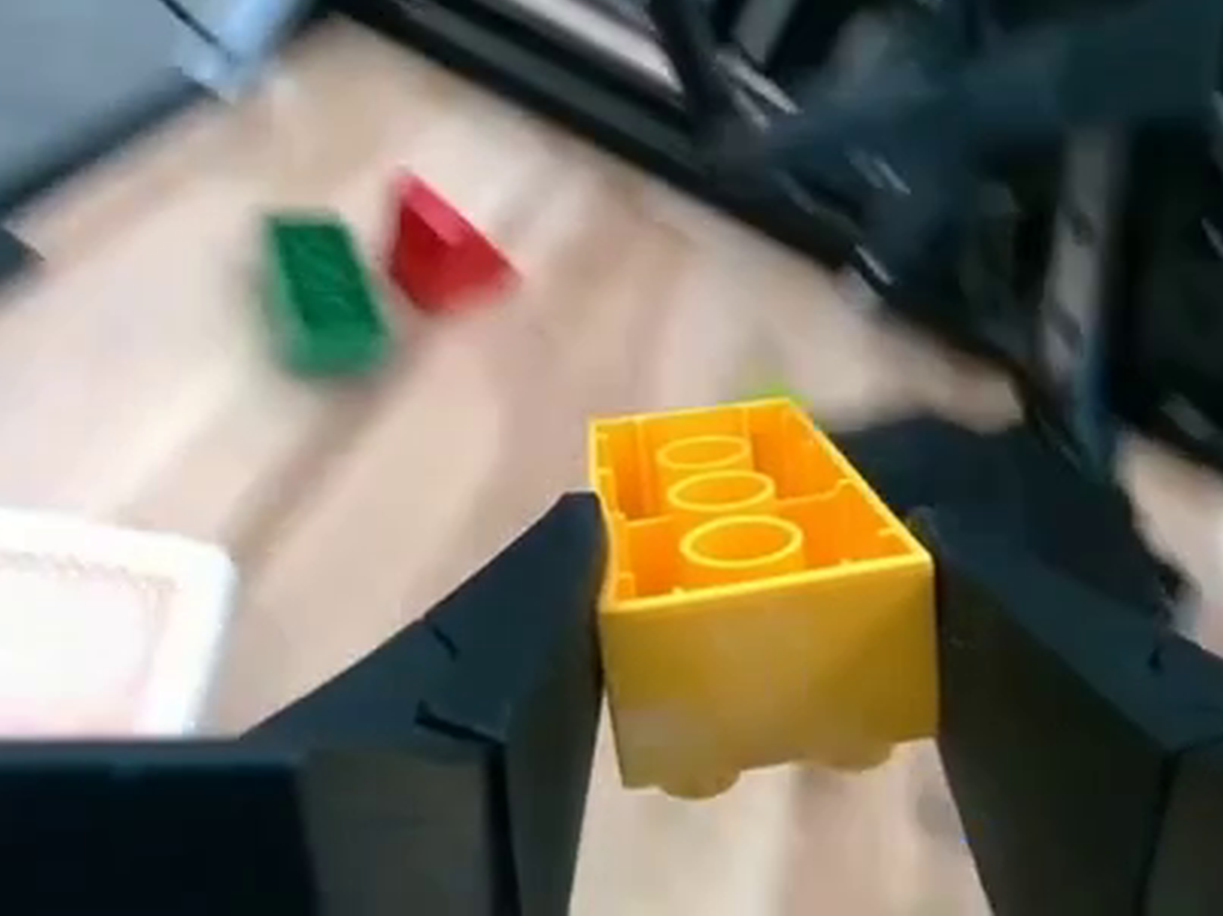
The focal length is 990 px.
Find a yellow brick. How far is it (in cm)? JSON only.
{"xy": [748, 580], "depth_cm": 9.0}
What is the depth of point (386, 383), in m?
0.36
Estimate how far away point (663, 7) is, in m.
0.48
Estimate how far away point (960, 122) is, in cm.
15.3
